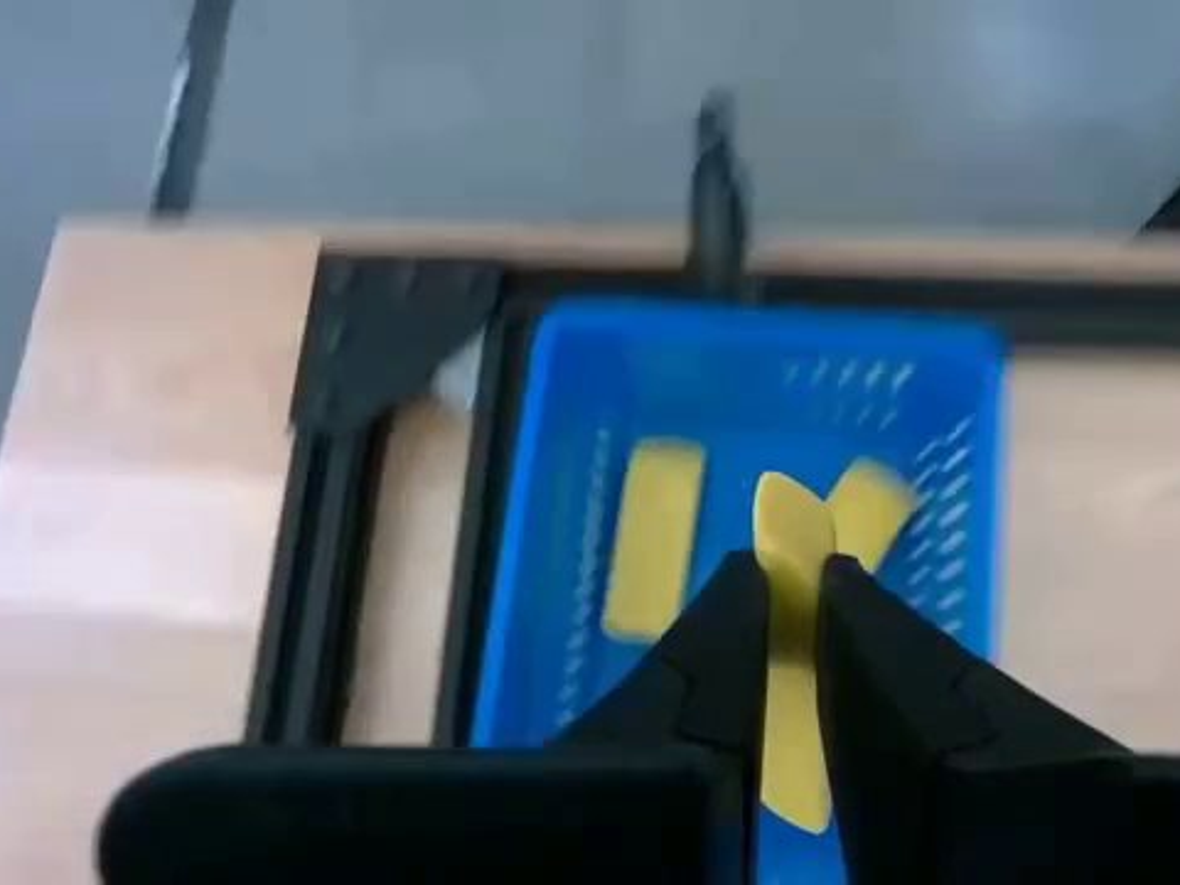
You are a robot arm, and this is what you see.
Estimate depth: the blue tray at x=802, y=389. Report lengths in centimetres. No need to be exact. approx. 22 centimetres
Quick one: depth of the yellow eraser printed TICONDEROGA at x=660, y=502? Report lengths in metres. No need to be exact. approx. 0.24 metres
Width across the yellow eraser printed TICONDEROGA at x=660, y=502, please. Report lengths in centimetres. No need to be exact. approx. 2 centimetres
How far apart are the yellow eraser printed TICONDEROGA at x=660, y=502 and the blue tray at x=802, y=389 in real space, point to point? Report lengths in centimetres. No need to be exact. approx. 5 centimetres
